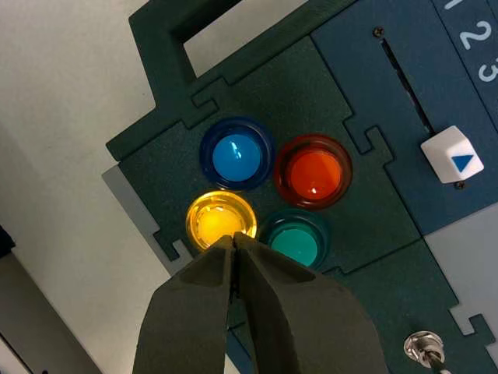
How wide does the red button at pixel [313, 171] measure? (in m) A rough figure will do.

Close to 0.03 m.

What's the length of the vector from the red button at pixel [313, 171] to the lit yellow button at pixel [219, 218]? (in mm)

About 45 mm.

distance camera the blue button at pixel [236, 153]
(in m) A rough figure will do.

Somewhere near 0.14 m.

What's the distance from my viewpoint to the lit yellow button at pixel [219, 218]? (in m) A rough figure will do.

The depth is 0.15 m.

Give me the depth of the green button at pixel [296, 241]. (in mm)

Its depth is about 144 mm.

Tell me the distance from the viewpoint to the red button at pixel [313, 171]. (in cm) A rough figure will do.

That's 14 cm.

